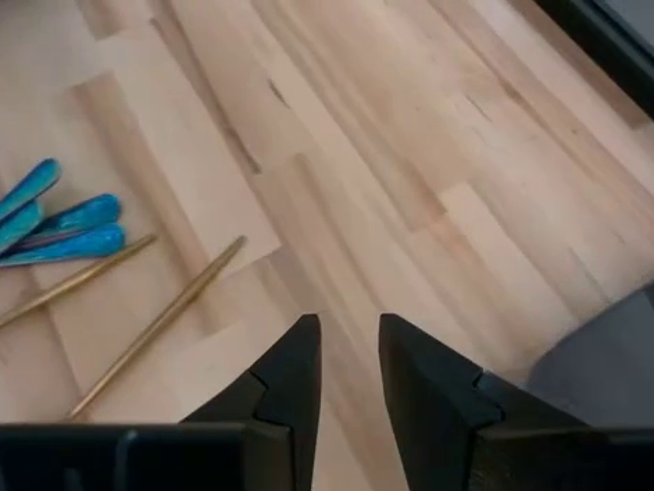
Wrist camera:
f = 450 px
### Suppose a calibration error shifted a marker from the handle near 25,220 to the gold spoon near 203,278. In which direction is the shift, left or right? Format: JSON
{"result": "right"}

### If the gripper sweeps from the far left of the camera view to the far right, does it pass the gold spoon near 203,278 before or after passing its current position? Format: JSON
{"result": "before"}

### If the goal is to get the handle near 25,220 nearer the photo's vertical midline, should I tap its left or right side? Format: JSON
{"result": "left"}

